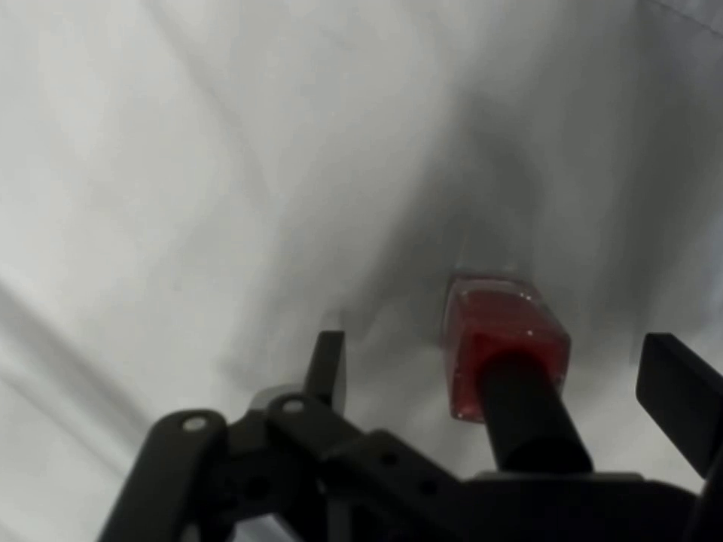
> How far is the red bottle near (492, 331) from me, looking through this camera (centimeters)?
About 12.8 cm
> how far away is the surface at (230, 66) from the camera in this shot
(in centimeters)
About 15.5 cm
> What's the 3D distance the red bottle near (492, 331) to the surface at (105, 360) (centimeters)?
About 12.6 cm
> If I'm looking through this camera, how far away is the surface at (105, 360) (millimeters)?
About 182 mm
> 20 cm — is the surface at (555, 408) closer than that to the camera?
Yep
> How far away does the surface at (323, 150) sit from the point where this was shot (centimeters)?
About 16.0 cm
